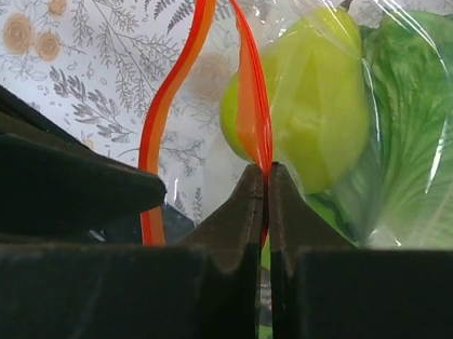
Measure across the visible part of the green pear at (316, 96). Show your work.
Real span ~ 8.1 cm
Opposite edges: (306, 17), (329, 185)
Apparent span = sqrt((329 - 306)**2 + (185 - 17)**2) = 170 px
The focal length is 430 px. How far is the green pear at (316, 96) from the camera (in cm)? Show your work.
Distance = focal length * real span / apparent span = 430 * 8.1 / 170 = 20.5 cm
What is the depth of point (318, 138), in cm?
18.8
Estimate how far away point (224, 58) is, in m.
0.340
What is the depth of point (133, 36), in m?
0.368
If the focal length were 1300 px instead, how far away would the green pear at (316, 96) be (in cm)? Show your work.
Distance = focal length * real span / apparent span = 1300 * 8.1 / 170 = 61.9 cm
